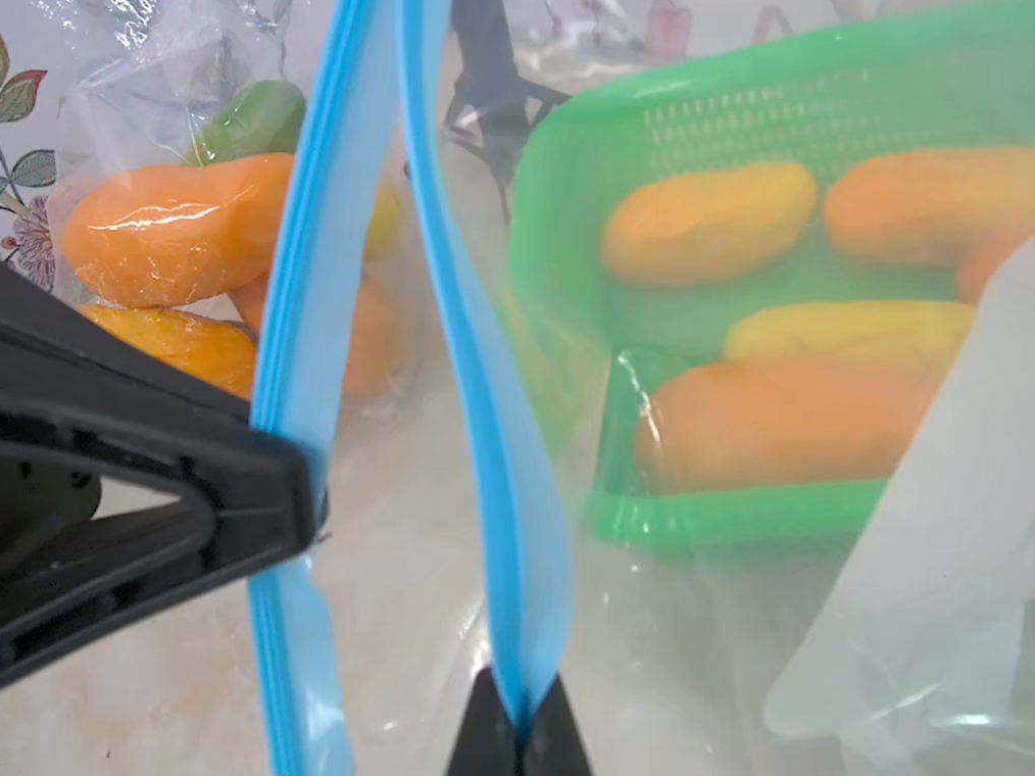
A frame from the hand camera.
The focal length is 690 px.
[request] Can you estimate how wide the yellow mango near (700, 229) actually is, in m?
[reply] 0.058
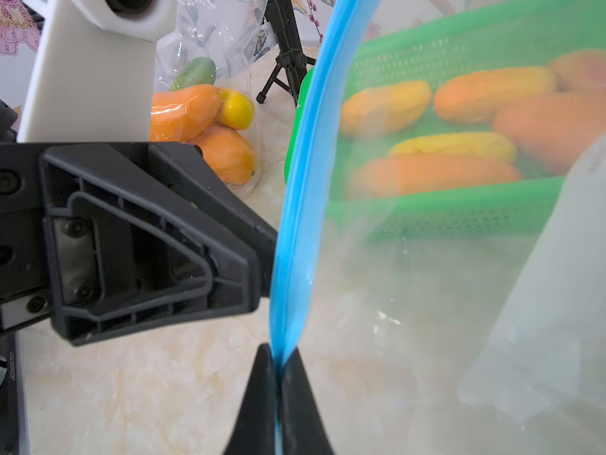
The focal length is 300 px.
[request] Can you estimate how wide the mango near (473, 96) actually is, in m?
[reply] 0.044
